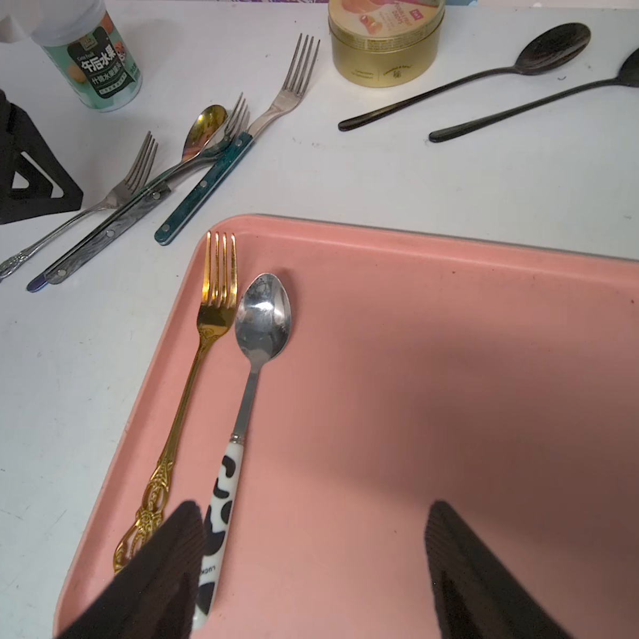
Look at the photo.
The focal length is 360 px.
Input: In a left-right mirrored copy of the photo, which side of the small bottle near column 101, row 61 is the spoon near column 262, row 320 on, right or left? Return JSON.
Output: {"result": "left"}
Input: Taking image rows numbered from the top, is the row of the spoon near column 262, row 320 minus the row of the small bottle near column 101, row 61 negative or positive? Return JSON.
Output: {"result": "positive"}
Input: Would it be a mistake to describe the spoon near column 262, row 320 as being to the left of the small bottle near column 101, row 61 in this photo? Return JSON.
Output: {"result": "yes"}
